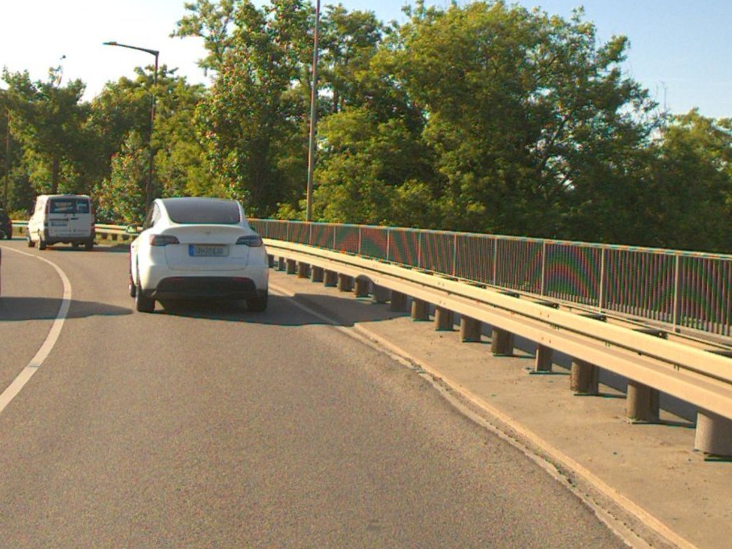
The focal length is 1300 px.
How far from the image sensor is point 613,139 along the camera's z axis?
39498 mm

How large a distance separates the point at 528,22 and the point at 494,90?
5293mm

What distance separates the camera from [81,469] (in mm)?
7691

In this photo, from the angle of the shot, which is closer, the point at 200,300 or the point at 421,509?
the point at 421,509

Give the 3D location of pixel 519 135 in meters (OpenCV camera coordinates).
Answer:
(4.56, -3.96, 38.70)

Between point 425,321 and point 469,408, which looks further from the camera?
point 425,321

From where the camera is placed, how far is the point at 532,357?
42.3ft

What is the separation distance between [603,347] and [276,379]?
3490 millimetres

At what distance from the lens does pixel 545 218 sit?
37901 millimetres

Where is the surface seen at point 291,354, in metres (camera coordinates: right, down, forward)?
(-0.80, 0.81, 13.91)

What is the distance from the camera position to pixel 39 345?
47.7 ft

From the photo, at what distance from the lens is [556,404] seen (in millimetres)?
9931

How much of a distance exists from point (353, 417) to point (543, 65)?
109ft

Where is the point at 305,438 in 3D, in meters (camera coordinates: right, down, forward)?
(-0.41, 1.05, 8.83)

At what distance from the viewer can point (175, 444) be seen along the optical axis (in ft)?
27.9

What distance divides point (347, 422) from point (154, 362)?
4.04 meters

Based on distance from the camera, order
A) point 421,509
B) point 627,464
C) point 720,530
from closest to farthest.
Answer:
point 720,530
point 421,509
point 627,464

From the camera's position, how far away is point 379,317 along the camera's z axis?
1755 centimetres

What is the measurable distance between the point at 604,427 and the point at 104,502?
368 centimetres

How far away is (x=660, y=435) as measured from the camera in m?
8.57

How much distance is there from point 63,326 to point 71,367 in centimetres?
424

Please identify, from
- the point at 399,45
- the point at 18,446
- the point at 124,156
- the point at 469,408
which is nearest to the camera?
the point at 18,446

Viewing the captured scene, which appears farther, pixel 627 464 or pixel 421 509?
pixel 627 464
